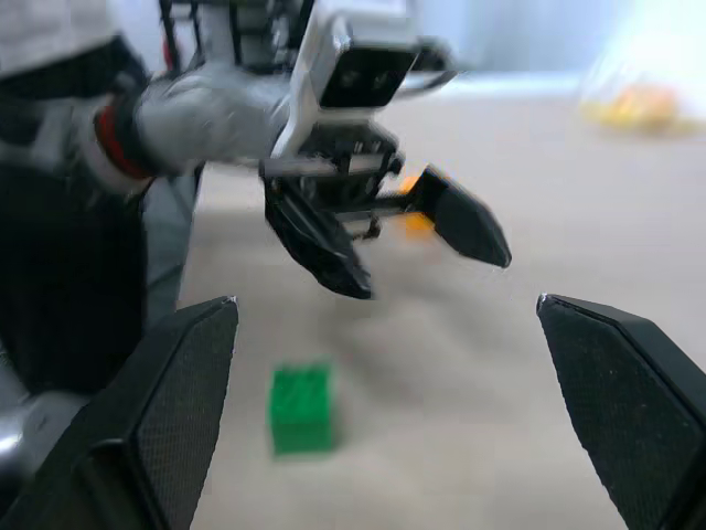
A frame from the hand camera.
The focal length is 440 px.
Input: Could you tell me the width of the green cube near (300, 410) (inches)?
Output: approx. 1 in
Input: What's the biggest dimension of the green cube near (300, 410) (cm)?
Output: approx. 4 cm
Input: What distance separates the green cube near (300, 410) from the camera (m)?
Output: approx. 0.20 m
